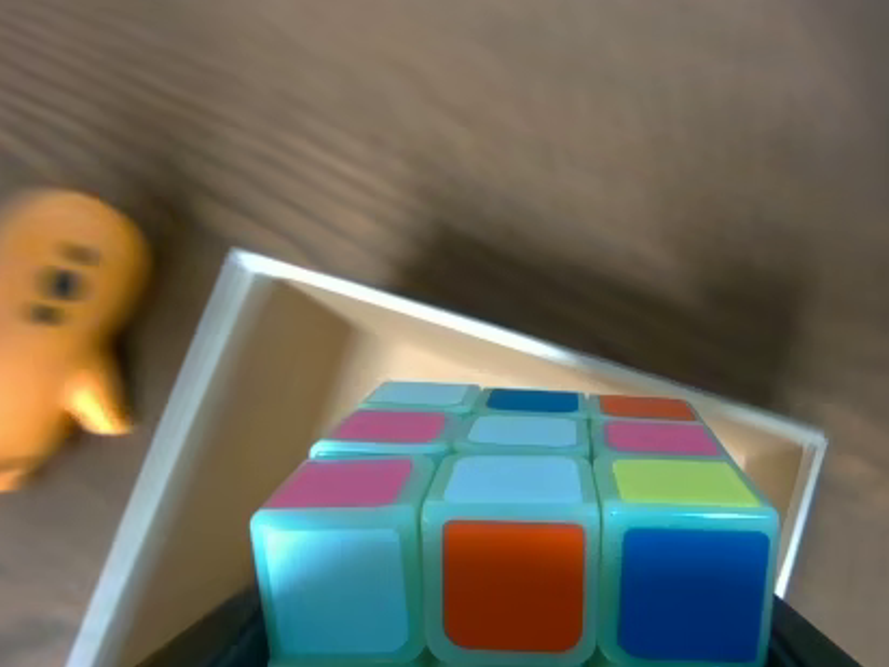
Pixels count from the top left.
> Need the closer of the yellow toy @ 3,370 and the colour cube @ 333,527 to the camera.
the colour cube
